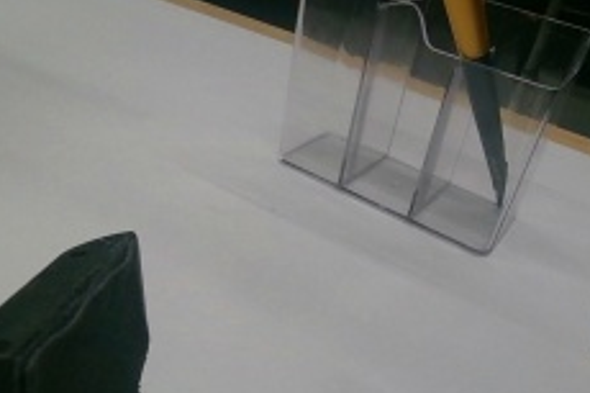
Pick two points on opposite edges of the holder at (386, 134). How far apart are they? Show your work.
Actual size ≈ 12.3 cm
Edge pixels: (297, 36), (536, 143)
Size in the image = √((536 − 297)² + (143 − 36)²) = 262 px
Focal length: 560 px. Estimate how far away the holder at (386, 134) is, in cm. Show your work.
Distance = focal length × actual size ÷ size in the image = 560 × 12.3 ÷ 262 = 26.3 cm
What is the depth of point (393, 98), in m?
0.261
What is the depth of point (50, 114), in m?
0.313
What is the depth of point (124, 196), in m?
0.261
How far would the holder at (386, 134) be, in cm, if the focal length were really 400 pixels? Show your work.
Distance = focal length × actual size ÷ size in the image = 400 × 12.3 ÷ 262 = 18.8 cm
